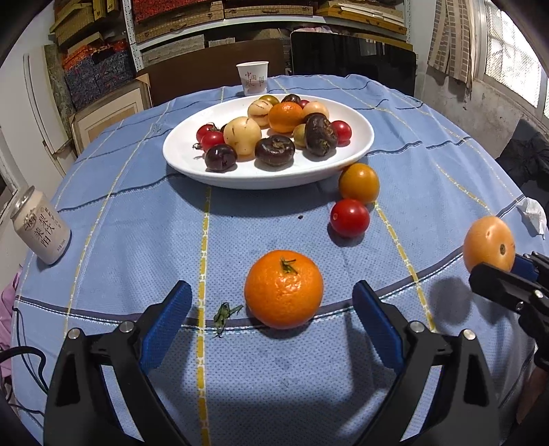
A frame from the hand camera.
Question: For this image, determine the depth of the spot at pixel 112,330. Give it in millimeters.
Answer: I'd estimate 116mm.

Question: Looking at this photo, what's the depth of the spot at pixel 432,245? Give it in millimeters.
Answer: 147mm.

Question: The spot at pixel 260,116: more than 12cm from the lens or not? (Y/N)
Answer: Y

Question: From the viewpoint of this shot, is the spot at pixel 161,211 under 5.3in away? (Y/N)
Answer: N

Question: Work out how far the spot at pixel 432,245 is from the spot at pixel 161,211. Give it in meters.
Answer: I'd say 0.259m.

